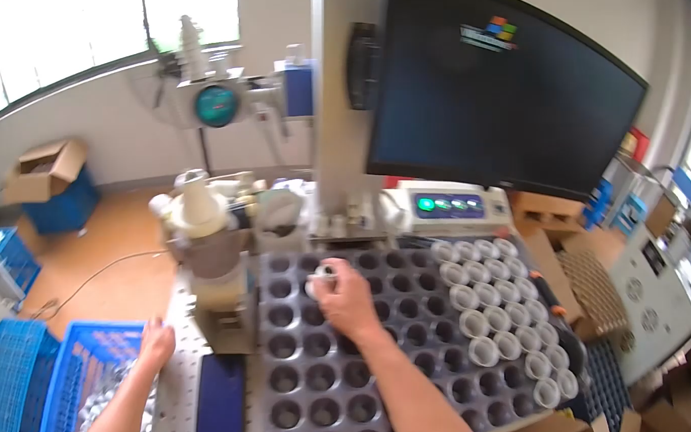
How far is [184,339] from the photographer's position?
456 millimetres

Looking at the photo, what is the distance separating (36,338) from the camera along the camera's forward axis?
725 mm

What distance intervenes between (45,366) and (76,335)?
1.001 ft

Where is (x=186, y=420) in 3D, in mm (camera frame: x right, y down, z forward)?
(-233, 307, 348)

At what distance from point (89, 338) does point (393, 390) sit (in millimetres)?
1170

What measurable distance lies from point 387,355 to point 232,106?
48.6 cm

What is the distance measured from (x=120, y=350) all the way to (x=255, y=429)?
984 millimetres

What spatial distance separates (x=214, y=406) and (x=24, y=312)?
1.693 metres

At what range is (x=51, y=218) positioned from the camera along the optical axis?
1541mm

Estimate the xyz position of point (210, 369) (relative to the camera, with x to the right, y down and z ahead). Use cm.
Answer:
(-21.0, 24.1, 41.4)

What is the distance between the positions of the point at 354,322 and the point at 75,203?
2293 millimetres

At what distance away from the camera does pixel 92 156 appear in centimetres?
160.1

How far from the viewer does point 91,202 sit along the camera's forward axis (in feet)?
5.457

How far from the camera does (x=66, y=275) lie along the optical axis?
4.732 feet

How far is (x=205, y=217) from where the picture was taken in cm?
31.8

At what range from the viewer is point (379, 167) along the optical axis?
19.11 inches

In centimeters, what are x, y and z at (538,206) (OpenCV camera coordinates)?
(157.1, -13.4, 217.3)

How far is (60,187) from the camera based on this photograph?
4.809 ft
